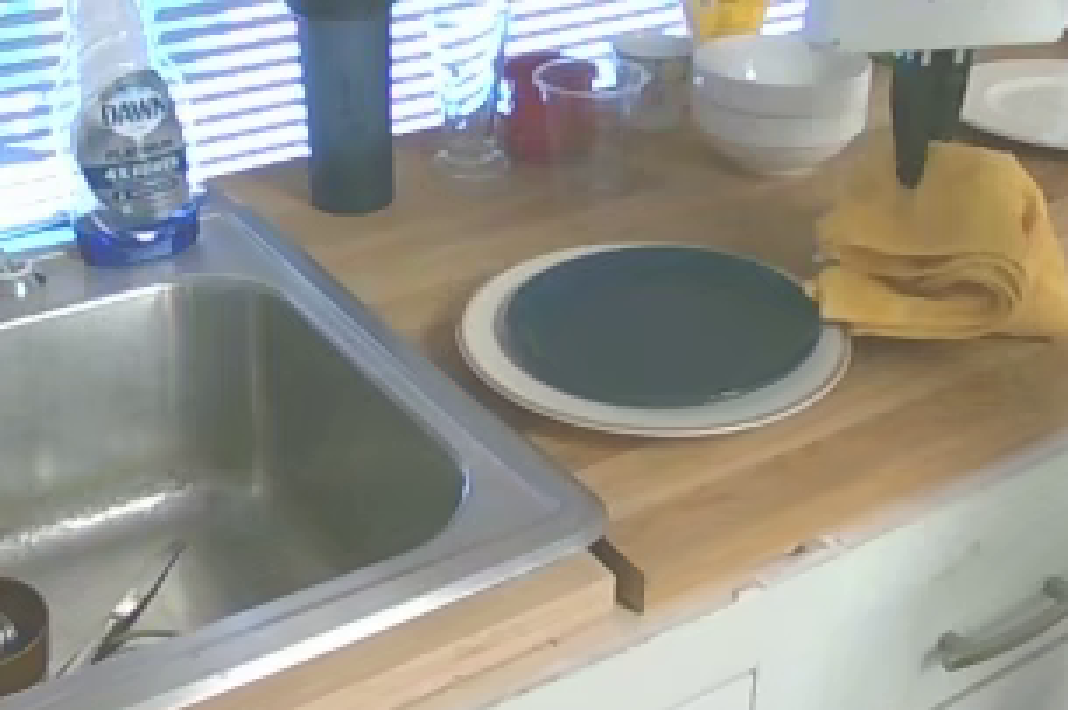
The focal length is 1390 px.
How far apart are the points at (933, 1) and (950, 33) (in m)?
0.03
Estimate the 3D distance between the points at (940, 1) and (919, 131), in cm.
9.1
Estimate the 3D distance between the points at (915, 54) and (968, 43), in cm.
4.3
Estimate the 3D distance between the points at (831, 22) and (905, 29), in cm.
5.8
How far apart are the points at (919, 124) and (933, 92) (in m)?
0.02
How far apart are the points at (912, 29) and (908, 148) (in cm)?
9.2
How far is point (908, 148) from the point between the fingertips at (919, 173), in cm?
2.3
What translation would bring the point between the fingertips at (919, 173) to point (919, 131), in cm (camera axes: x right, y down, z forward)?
-0.9, -2.8, -2.4
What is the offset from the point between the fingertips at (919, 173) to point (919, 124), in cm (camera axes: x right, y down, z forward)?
-0.9, -3.3, -2.6
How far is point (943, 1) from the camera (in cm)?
92.8
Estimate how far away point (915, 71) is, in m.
0.95
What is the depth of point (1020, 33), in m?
0.95
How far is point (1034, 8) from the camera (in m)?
0.95
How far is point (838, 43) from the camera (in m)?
0.91
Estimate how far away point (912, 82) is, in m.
0.95
